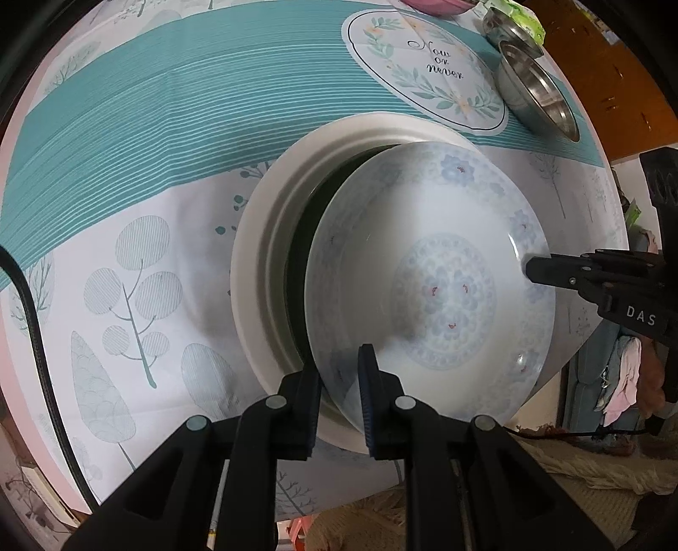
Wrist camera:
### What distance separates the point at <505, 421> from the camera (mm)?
140 mm

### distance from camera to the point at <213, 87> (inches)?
5.2 in

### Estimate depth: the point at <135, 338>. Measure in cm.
12.3 cm

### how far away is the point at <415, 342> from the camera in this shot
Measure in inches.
5.5 in

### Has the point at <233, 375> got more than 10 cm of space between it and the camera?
Yep

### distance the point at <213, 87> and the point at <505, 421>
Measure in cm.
32.0 cm

